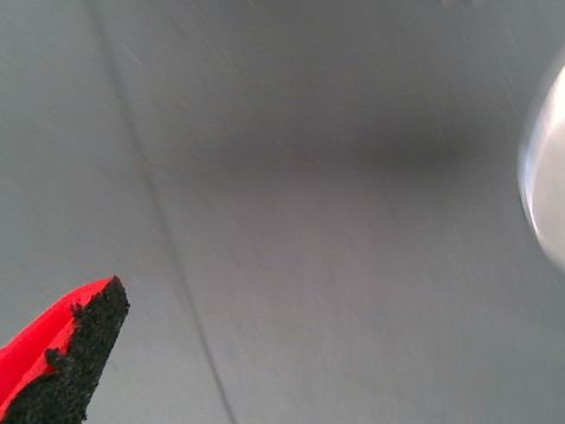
- What is the distance between the camera and the point at column 466, row 52 in cm? Answer in JSON.
- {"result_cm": 14.0}
- Now determine: the point at column 47, row 58 or the point at column 18, row 320, which is farther from the camera? Answer in JSON.
- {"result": "point at column 18, row 320"}
- Determine whether the point at column 7, row 168 is located at a distance greater than 7.4 cm from the camera. Answer in JSON.
- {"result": true}
- Camera distance of the point at column 114, row 178 in cm? Answer in JSON.
- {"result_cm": 16.2}
- Estimate depth: the point at column 398, row 218. Answer in cm. Answer in JSON.
- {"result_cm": 17.4}
- How far back from the lens is the point at column 390, row 268 in cm? Answer in JSON.
- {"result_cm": 18.8}
